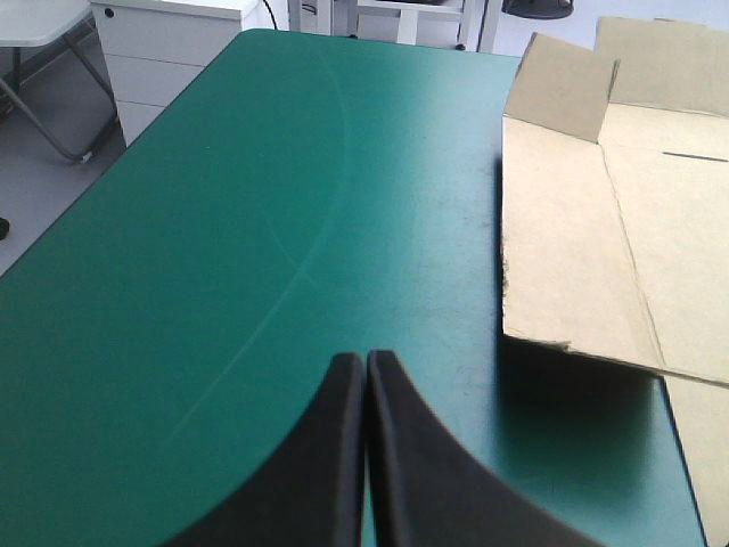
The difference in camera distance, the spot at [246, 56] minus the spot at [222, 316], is 29 cm.
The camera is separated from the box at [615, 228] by 43 cm.
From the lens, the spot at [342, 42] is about 68 cm away.
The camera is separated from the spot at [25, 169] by 171 cm.
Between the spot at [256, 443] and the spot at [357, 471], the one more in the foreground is the spot at [357, 471].
